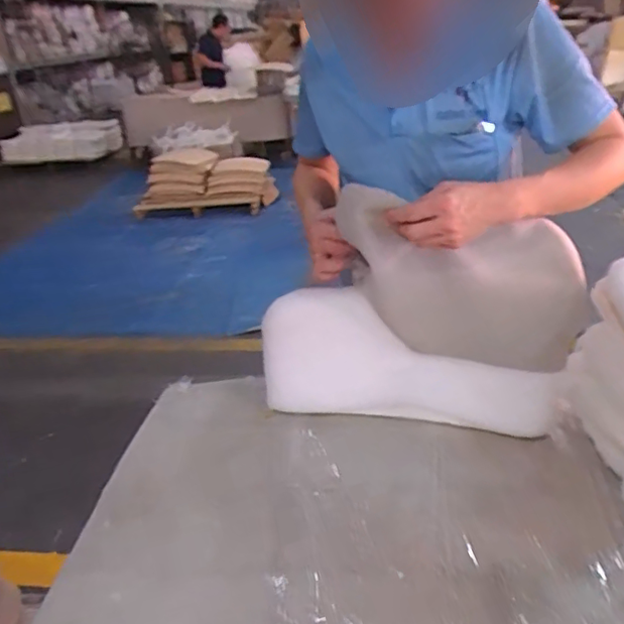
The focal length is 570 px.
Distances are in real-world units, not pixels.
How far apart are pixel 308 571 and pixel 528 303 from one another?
0.485m

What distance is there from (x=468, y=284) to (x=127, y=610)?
62.5 cm

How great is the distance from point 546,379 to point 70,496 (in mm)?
1640

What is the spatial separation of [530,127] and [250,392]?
64.7 cm

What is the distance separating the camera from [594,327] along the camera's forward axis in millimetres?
855

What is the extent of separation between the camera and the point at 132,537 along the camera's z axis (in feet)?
2.500

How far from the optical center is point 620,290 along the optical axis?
2.562ft

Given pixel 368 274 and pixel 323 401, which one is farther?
pixel 323 401

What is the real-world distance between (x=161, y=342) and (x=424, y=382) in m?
2.083

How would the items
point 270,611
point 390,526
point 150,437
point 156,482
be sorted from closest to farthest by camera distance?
1. point 270,611
2. point 390,526
3. point 156,482
4. point 150,437

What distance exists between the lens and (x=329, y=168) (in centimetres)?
115.7

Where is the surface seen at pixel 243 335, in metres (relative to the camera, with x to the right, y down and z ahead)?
(-0.336, 0.114, 2.806)

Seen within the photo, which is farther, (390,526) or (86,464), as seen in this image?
(86,464)

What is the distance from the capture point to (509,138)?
0.885 m

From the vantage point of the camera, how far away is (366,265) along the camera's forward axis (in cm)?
89.8

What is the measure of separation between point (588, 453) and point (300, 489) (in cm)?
43.0

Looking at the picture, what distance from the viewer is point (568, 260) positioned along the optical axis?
831mm

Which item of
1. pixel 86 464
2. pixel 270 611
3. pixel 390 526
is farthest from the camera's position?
pixel 86 464

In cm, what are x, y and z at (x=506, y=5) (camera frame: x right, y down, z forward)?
(45.8, -72.1, 134.5)

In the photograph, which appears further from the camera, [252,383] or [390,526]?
[252,383]

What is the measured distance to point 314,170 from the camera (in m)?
1.162

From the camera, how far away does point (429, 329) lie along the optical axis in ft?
2.946

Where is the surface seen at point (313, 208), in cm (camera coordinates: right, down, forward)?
(0.2, -17.5, 96.4)
